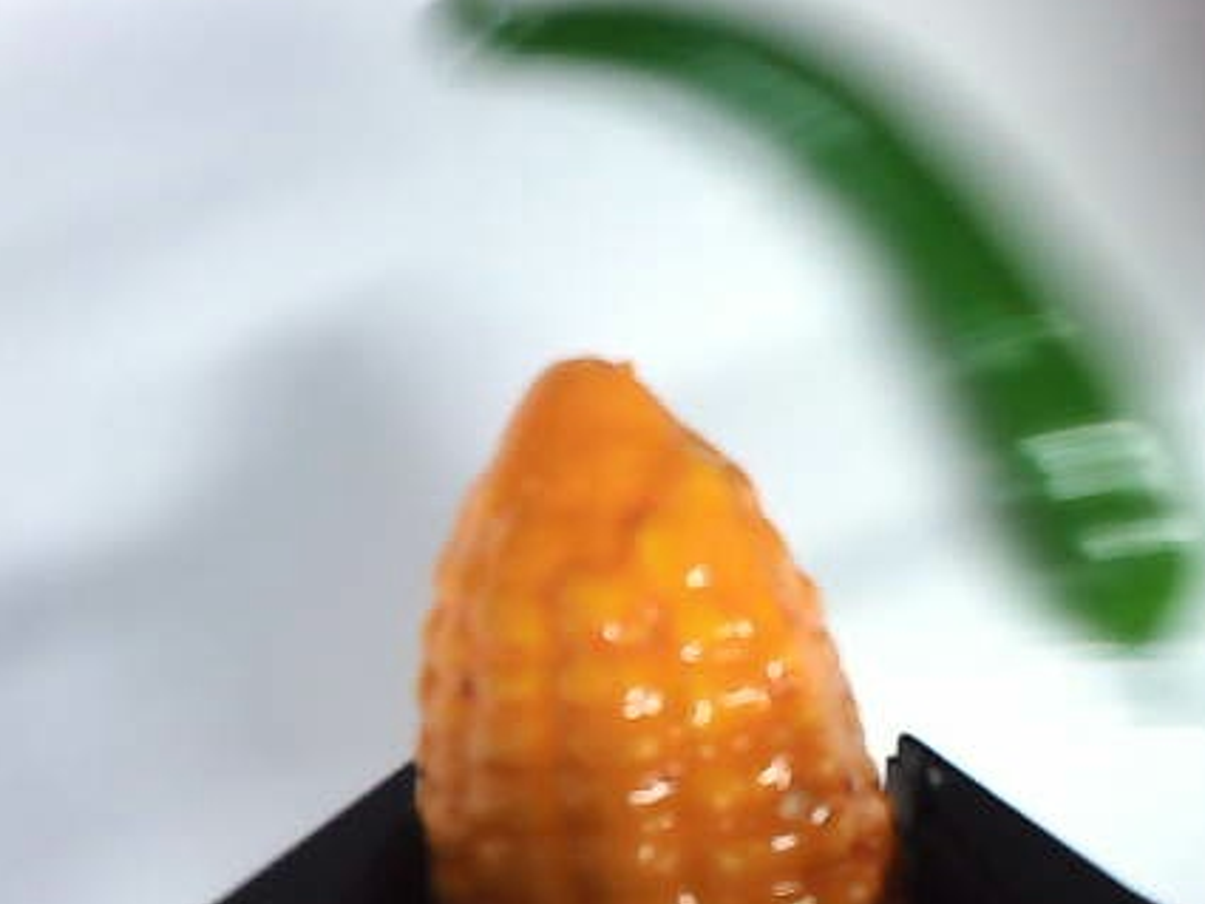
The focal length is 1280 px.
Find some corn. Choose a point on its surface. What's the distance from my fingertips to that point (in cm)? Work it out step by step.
Where the fingertips would meet: pixel (678, 780), depth ≈ 13.3 cm
Corn: pixel (653, 809), depth ≈ 9.5 cm
Ahead = object depth − fingertip depth = 9.5 − 13.3 = -3.8 cm
Right of the fingertips ≈ -0.2 cm
Down from the fingertips ≈ -0.6 cm
Distance = √(ahead² + right² + down²) = √((-3.8)² + (-0.2)² + (-0.6)²) = 3.9 cm
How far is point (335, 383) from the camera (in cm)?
21.7
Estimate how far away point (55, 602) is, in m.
0.206
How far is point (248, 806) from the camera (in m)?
0.211
